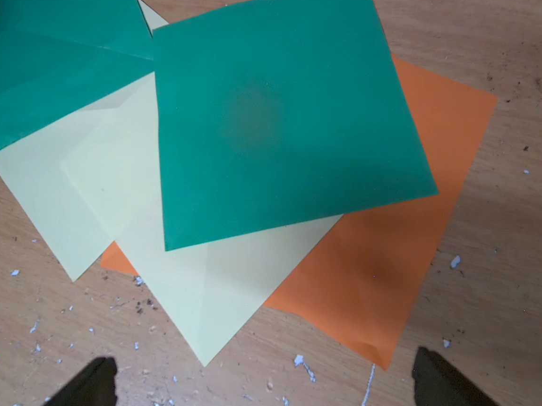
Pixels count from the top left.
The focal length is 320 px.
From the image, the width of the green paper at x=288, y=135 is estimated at 188mm.
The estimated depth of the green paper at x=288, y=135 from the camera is 237mm.
